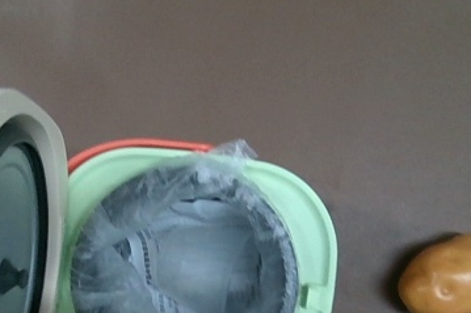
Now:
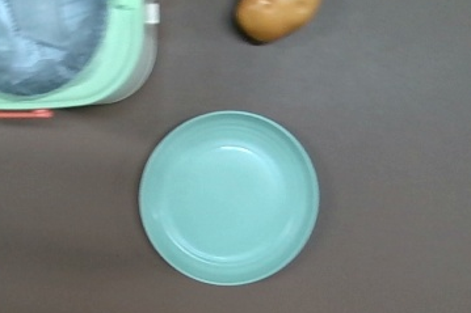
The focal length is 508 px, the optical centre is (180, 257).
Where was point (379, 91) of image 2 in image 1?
out of view
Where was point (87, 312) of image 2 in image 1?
out of view
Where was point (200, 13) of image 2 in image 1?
[349, 271]
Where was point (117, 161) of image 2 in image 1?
out of view
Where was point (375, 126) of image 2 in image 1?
out of view
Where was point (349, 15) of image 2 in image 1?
out of view
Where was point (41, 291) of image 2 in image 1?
out of view
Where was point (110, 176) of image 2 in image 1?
out of view
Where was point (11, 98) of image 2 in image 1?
out of view
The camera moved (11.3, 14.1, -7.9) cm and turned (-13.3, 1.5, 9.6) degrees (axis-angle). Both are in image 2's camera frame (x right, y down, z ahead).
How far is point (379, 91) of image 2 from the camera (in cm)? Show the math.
Match in image 1: out of view, so can't triangulate
Depth ≈ 54.3 cm
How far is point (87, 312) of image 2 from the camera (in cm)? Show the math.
Match in image 1: out of view, so can't triangulate
Depth ≈ 64.2 cm
